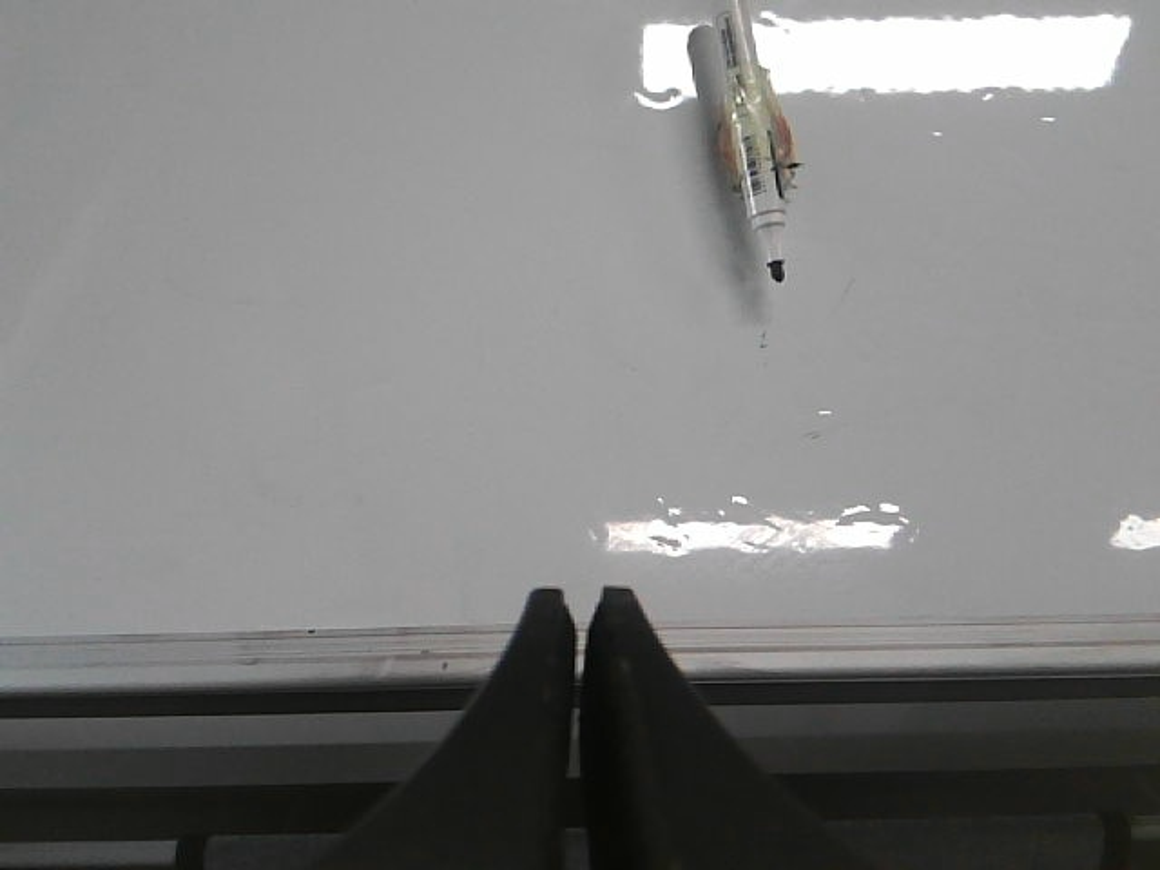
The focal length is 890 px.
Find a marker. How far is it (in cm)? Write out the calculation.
Location: (754, 140)
Endpoints: (720, 153), (789, 130)
Apparent span = sqrt((789 - 720)^2 + (153 - 130)^2) = 73 px
Actual span ≈ 2.8 cm
Distance = focal length * actual span / apparent span = 890 * 2.8 / 73 = 34.1 cm
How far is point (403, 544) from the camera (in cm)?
32.5
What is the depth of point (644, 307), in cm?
34.8
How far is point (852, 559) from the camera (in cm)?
33.0
